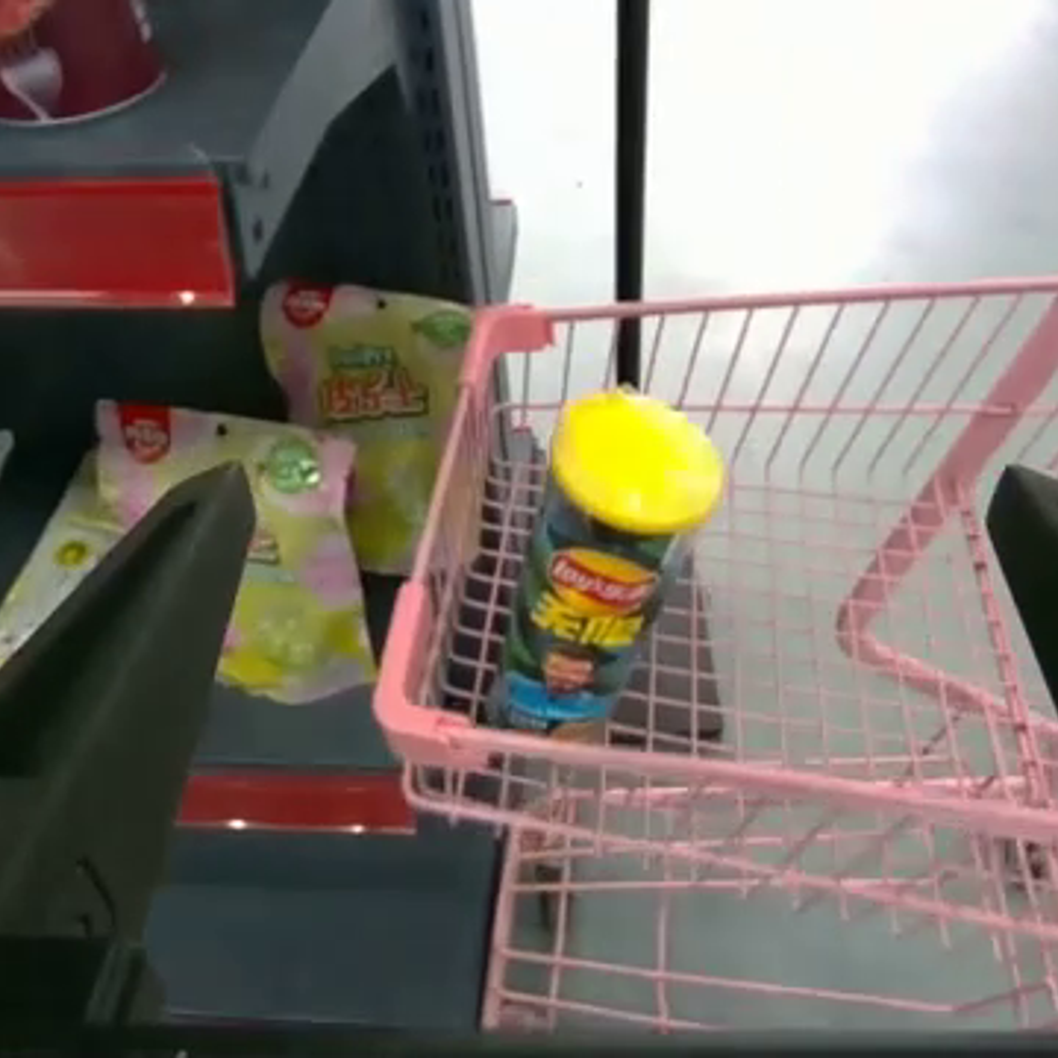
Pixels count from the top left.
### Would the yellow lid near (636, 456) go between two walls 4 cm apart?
no

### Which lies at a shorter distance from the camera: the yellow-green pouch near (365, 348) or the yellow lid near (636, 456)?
yellow lid

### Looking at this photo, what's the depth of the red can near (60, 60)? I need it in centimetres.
32.2

